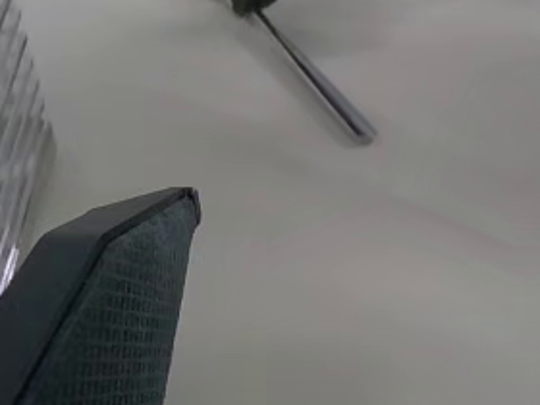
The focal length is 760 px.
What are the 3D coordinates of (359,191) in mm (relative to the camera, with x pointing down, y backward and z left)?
(-4, -309, -37)

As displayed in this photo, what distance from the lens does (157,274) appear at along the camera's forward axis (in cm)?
9.2

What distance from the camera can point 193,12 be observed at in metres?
0.380

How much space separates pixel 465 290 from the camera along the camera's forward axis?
0.912 ft

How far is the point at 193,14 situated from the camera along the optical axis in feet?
1.243

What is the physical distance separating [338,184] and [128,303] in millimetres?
233

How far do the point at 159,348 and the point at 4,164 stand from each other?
0.599 feet

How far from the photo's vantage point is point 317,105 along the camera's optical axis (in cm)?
34.0

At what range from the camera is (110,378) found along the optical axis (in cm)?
7.7

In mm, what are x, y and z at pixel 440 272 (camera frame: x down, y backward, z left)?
(26, -283, -64)

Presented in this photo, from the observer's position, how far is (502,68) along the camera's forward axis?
1.192ft

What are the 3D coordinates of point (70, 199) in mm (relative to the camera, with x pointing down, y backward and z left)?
(-1, -298, 72)

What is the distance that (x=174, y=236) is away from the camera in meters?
0.099

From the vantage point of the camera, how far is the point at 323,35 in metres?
0.372
